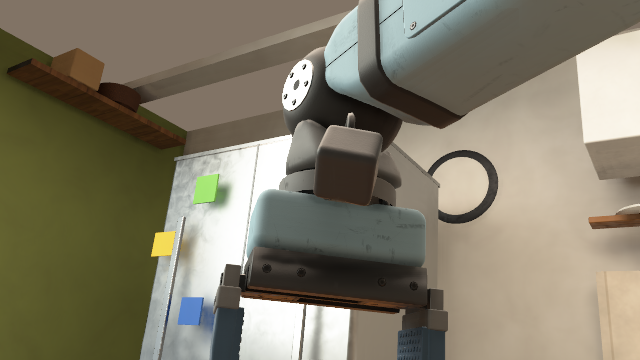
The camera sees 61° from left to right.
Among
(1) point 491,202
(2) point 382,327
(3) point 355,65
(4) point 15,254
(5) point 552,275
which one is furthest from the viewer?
(4) point 15,254

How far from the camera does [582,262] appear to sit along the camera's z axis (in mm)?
2710

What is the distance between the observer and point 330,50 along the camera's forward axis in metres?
0.309

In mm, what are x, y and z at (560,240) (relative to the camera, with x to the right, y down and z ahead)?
(1242, 313, 2801)

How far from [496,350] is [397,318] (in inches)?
31.13

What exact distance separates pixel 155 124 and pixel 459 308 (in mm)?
2559

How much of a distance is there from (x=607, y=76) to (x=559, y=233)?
862 mm

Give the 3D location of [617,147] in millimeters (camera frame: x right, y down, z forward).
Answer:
(1270, -139, 2315)

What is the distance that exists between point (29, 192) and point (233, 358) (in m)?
3.746

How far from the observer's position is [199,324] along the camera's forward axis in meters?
2.365

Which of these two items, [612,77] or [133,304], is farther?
[133,304]

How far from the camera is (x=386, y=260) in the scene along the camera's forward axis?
290 mm

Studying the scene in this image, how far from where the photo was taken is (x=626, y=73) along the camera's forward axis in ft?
7.582

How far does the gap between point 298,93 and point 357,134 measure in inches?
4.23

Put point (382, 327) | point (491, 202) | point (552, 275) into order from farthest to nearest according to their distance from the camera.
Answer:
point (491, 202)
point (552, 275)
point (382, 327)

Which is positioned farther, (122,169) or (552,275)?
(122,169)

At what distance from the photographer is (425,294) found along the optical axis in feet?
0.944

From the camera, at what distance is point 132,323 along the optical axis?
13.349ft

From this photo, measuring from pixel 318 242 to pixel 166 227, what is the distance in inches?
103.43

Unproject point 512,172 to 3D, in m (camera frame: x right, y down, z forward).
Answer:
(1.086, -0.042, 3.059)

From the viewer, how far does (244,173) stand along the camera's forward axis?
2606mm

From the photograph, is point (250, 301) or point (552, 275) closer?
point (250, 301)

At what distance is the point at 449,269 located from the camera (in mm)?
3069
